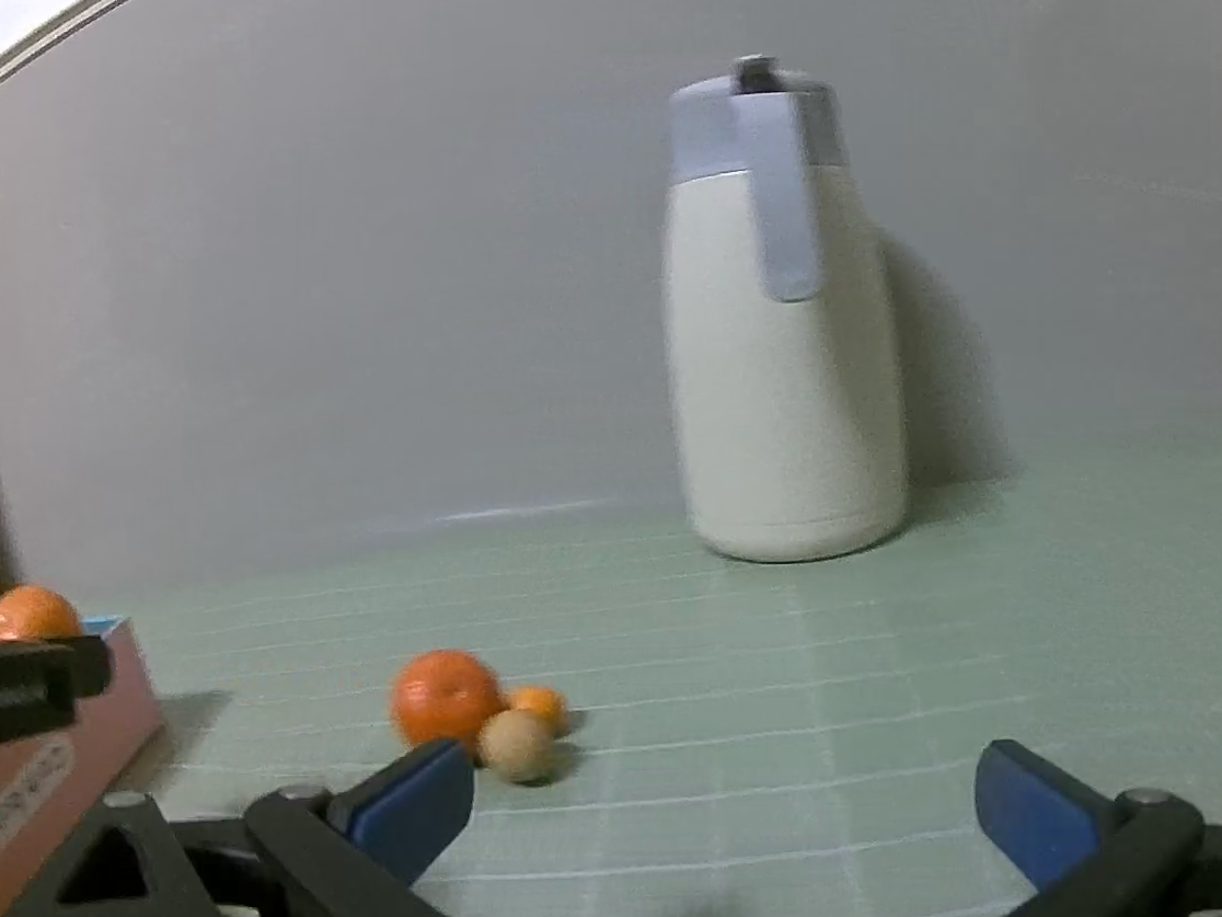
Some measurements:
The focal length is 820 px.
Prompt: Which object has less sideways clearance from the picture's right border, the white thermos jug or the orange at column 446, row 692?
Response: the white thermos jug

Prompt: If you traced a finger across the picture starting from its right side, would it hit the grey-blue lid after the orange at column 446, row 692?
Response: no

